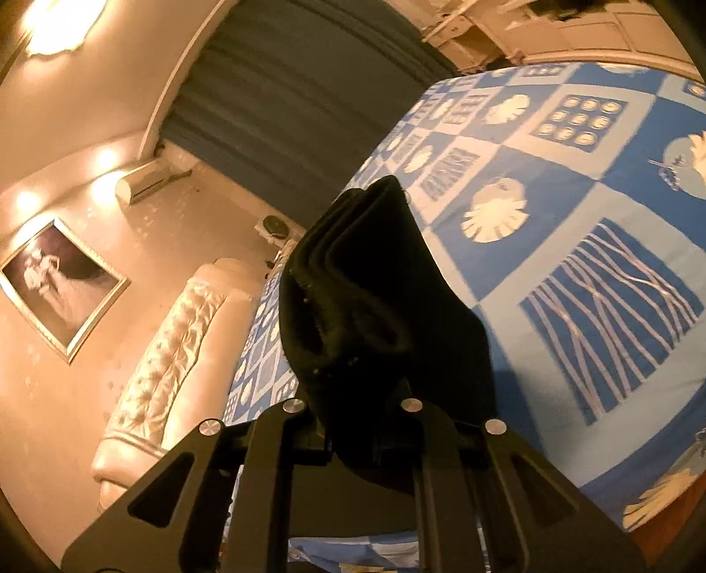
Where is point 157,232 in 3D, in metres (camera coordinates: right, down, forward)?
(-1.859, -0.491, 2.054)

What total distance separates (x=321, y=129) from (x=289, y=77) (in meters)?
0.730

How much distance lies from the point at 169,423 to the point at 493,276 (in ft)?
4.771

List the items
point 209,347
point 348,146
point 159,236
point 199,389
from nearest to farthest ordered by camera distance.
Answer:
point 199,389 → point 209,347 → point 159,236 → point 348,146

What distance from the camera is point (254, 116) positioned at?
2460mm

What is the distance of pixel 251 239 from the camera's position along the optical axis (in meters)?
2.777

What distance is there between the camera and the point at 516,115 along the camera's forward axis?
0.405 meters

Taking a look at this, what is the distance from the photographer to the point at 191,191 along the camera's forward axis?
2735 millimetres

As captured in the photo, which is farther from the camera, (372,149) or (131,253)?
(372,149)

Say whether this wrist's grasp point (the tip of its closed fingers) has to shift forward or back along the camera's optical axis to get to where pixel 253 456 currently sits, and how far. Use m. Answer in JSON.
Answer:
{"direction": "back", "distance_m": 0.075}

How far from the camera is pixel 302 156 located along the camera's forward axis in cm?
275.3

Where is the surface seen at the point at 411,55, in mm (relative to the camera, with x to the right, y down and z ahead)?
(615, -2425, 2050)

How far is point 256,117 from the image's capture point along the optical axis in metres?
2.465

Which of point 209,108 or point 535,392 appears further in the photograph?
point 209,108

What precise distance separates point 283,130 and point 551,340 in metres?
3.099

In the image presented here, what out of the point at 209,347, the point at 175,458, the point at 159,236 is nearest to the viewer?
the point at 175,458

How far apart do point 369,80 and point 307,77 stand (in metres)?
0.660

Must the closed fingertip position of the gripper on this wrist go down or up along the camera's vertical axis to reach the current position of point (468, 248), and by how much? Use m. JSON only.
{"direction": "up", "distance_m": 0.090}

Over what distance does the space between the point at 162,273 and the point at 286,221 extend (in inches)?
63.88

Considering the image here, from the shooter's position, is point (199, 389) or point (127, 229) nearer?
point (199, 389)

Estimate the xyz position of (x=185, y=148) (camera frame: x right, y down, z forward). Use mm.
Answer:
(-2100, -1714, 2617)

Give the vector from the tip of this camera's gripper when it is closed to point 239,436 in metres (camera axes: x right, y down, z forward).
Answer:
(-0.036, 0.010, -0.061)

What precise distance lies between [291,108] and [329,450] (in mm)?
3138

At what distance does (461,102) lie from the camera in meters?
0.712

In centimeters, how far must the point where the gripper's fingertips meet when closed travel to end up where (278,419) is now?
6.3

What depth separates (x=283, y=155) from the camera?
2.742m

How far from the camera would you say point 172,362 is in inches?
49.98
